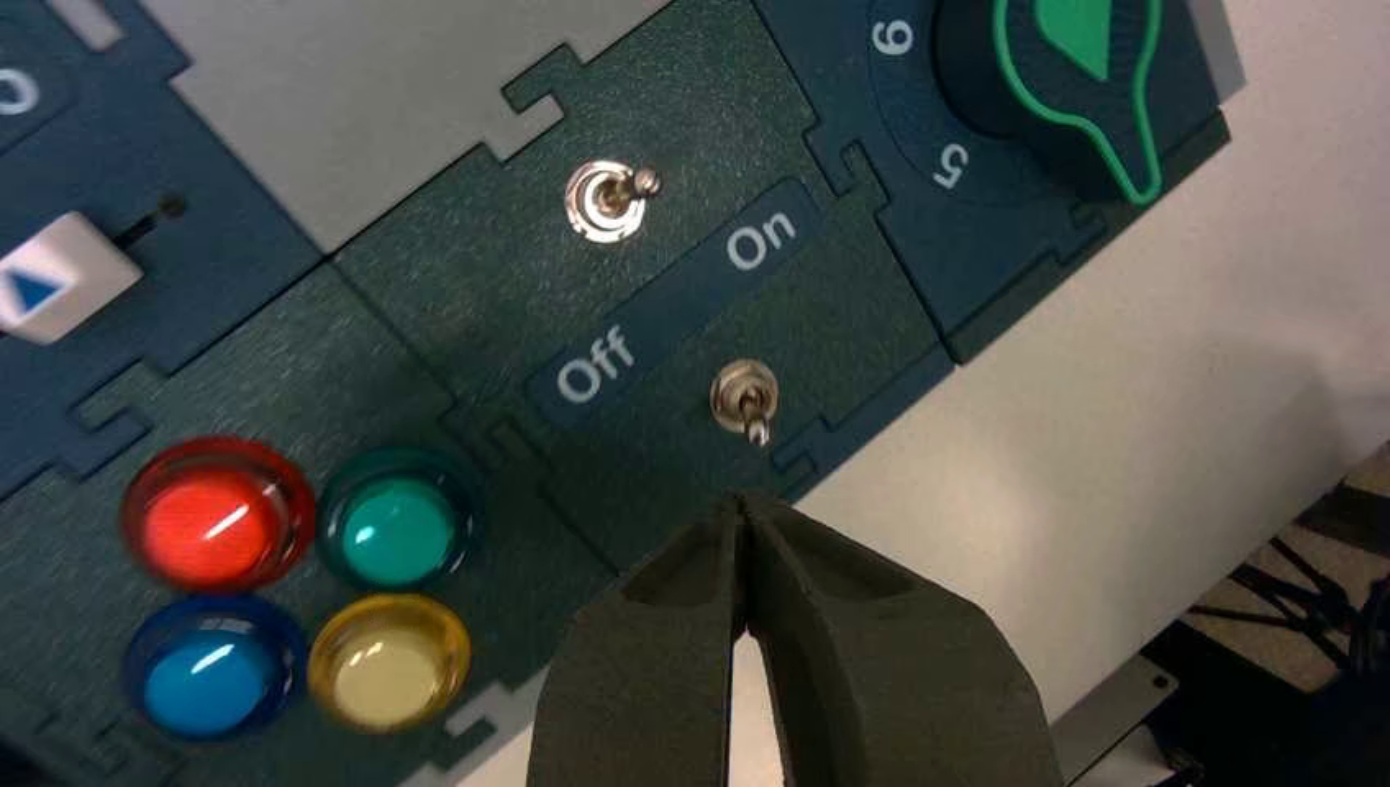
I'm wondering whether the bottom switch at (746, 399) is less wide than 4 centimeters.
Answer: Yes.
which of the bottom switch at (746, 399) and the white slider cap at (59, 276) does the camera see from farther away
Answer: The bottom switch.
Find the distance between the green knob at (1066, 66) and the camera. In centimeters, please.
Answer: 14.7 centimeters.
